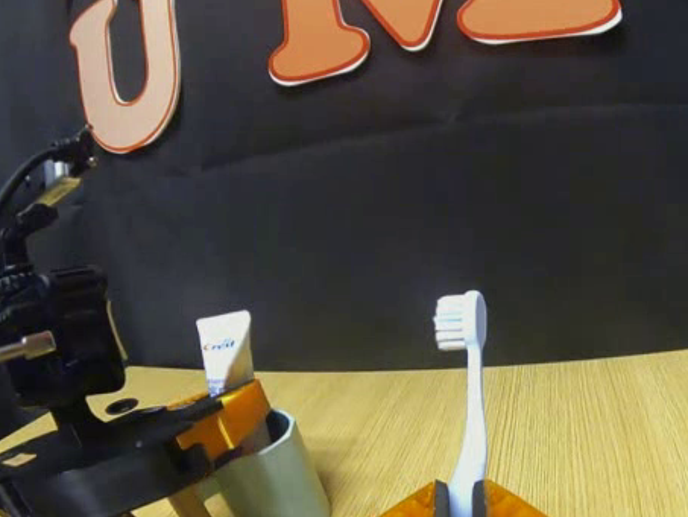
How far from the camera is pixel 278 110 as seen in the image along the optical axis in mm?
528

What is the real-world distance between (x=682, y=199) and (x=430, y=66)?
0.933ft

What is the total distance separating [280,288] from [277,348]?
4.05 inches

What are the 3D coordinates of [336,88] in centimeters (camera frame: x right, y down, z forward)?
(-1.5, -20.1, 49.0)

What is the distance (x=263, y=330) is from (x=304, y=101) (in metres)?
0.33

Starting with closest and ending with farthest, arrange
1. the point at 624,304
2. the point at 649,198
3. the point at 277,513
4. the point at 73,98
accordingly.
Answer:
the point at 277,513
the point at 649,198
the point at 624,304
the point at 73,98

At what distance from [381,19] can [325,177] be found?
0.659ft

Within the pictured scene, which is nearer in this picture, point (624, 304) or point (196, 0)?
point (624, 304)

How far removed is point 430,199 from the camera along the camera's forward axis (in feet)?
1.60

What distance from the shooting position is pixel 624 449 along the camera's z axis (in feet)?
1.02

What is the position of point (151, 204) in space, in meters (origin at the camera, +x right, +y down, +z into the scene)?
(-0.280, -0.088, 0.661)

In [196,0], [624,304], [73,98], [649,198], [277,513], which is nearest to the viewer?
[277,513]

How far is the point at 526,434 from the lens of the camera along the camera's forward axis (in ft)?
1.26

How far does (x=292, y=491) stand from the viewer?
0.976 ft

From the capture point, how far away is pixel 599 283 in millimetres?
442

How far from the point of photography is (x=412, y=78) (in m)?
0.45

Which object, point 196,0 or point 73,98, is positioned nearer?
point 196,0

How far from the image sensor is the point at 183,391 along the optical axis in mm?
652

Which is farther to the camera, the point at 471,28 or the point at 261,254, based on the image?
the point at 261,254

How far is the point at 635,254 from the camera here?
16.35 inches

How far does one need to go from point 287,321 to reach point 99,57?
21.79 inches

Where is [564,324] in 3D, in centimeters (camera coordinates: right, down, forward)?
(22.9, 7.9, 47.3)

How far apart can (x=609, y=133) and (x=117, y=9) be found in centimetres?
70.8
